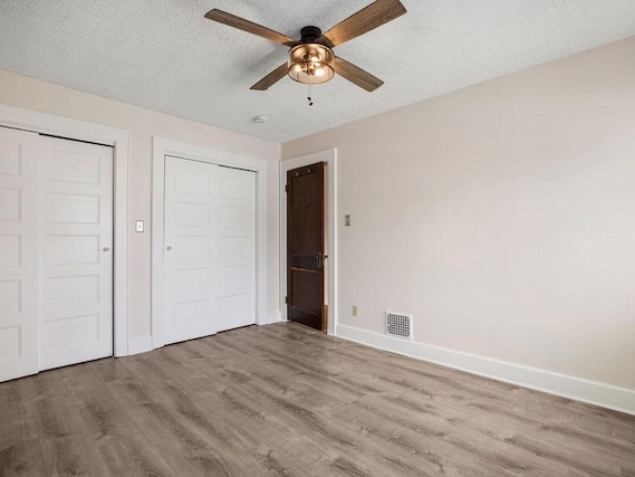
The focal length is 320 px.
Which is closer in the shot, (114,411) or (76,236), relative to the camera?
(114,411)

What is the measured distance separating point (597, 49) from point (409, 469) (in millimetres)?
3035

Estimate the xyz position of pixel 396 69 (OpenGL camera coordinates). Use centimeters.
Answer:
(64, 136, -260)

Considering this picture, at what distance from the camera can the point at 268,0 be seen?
186 cm

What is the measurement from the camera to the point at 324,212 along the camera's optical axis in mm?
4058

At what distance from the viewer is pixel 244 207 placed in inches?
171

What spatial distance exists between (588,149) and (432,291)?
1.65 metres

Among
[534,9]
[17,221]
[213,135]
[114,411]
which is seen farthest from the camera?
[213,135]

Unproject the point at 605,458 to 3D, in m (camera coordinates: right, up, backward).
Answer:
(1.56, -1.19, -1.72)

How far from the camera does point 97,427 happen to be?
207 cm

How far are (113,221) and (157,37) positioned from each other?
1.85 meters

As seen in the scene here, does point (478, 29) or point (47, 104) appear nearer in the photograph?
point (478, 29)

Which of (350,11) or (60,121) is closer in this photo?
(350,11)

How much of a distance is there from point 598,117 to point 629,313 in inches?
54.4

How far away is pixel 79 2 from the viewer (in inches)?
75.2

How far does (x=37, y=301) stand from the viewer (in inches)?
112

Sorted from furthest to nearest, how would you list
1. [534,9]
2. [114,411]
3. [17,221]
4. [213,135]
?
[213,135] → [17,221] → [114,411] → [534,9]

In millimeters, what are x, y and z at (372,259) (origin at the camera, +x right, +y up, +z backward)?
(616, -240, -3604)

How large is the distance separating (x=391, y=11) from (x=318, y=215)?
2.66 m

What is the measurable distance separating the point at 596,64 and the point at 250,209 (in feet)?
12.1

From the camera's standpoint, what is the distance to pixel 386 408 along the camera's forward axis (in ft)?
7.39

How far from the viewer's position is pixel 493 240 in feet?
9.00

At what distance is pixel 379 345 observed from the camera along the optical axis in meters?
3.50
